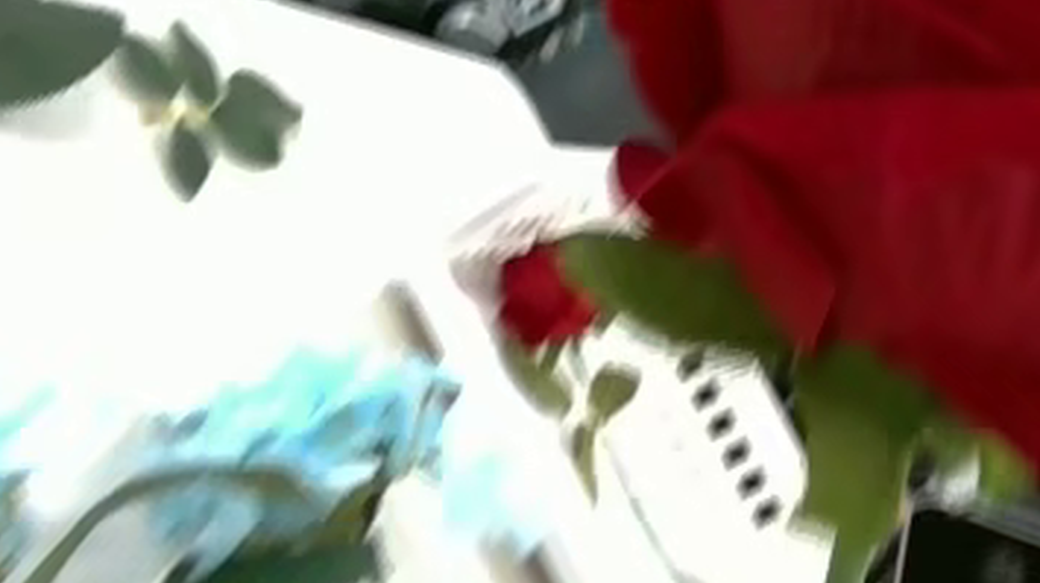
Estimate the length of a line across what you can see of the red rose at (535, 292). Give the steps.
Actual span ≈ 6.2 cm
Opposite edges: (518, 258), (560, 342)
Span in pixels = √((560 − 518)² + (342 − 258)²) = 94 px
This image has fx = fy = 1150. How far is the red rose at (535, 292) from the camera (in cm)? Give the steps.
Distance = focal length × actual span ÷ span in pixels = 1150 × 6.2 ÷ 94 = 75.9 cm
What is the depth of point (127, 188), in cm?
52.8
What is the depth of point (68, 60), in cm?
48.1
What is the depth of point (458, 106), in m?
0.934
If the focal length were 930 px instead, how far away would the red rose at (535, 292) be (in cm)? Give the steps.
Distance = focal length × actual span ÷ span in pixels = 930 × 6.2 ÷ 94 = 61.3 cm
